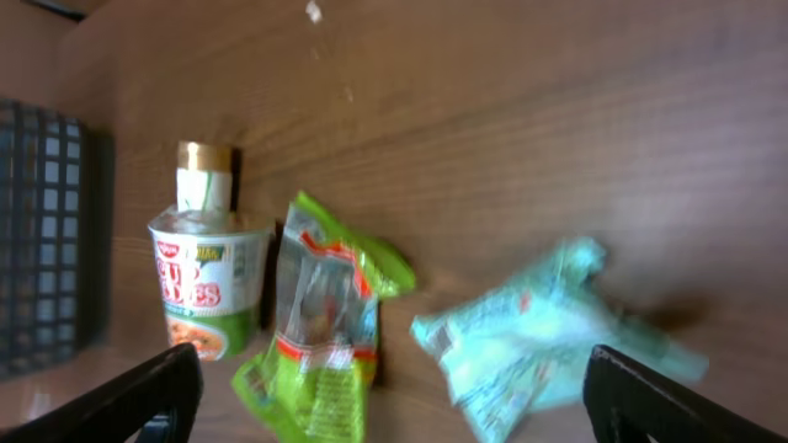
[INFO] fingertip-to-teal packet at 510,343 lateral offset (centimetres; use signs: + is right): +6
[INFO] fingertips → the gold cap at 206,158 (centimetres): 33
[INFO] the teal packet at 510,343 observed depth (centimetres): 19
